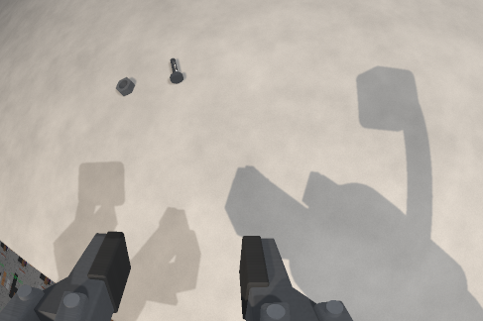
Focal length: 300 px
[request] Quick one: gripper-relative move to the bolt, all three components?
Options: left 25 millimetres, then up 32 millimetres, then forward 188 millimetres | left 25 millimetres, then down 32 millimetres, then forward 188 millimetres | right 25 millimetres, then down 32 millimetres, then forward 188 millimetres | right 25 millimetres, then up 32 millimetres, then forward 188 millimetres
[reply] left 25 millimetres, then up 32 millimetres, then forward 188 millimetres
[request] Quick one: gripper-relative move to the nut, all three components?
Options: left 82 millimetres, then down 22 millimetres, then forward 216 millimetres | right 82 millimetres, then down 22 millimetres, then forward 216 millimetres | right 82 millimetres, then up 22 millimetres, then forward 216 millimetres | left 82 millimetres, then up 22 millimetres, then forward 216 millimetres
[reply] left 82 millimetres, then up 22 millimetres, then forward 216 millimetres
[request] Quick one: gripper-relative move to the surface at (355, 116), all three components?
Options: right 113 millimetres, then up 17 millimetres, then forward 124 millimetres | left 113 millimetres, then up 17 millimetres, then forward 124 millimetres
[reply] right 113 millimetres, then up 17 millimetres, then forward 124 millimetres
[request] Quick one: gripper-relative move to the surface at (479, 70), all three components?
Options: right 239 millimetres, then down 72 millimetres, then forward 123 millimetres | right 239 millimetres, then up 72 millimetres, then forward 123 millimetres | left 239 millimetres, then down 72 millimetres, then forward 123 millimetres | left 239 millimetres, then up 72 millimetres, then forward 123 millimetres
[reply] right 239 millimetres, then up 72 millimetres, then forward 123 millimetres
[request] Quick one: gripper-relative move to the surface at (319, 73), all three components?
Options: right 94 millimetres, then down 42 millimetres, then forward 159 millimetres | left 94 millimetres, then down 42 millimetres, then forward 159 millimetres | right 94 millimetres, then up 42 millimetres, then forward 159 millimetres | left 94 millimetres, then up 42 millimetres, then forward 159 millimetres
[reply] right 94 millimetres, then up 42 millimetres, then forward 159 millimetres
